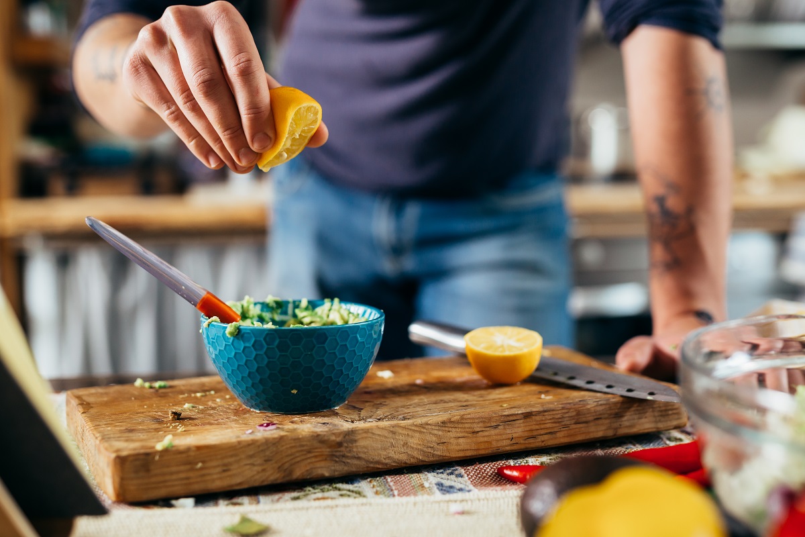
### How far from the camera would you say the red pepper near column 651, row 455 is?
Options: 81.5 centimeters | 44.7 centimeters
81.5 centimeters

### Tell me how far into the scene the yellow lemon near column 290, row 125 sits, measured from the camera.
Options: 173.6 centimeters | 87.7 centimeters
87.7 centimeters

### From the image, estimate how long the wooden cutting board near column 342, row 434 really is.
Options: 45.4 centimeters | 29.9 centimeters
45.4 centimeters

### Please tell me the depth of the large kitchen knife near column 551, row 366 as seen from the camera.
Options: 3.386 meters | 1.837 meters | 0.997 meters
0.997 meters

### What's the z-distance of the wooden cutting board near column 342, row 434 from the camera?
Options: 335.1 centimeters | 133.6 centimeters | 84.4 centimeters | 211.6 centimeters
84.4 centimeters

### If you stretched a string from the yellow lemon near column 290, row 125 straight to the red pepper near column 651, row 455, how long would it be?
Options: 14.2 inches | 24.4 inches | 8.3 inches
14.2 inches

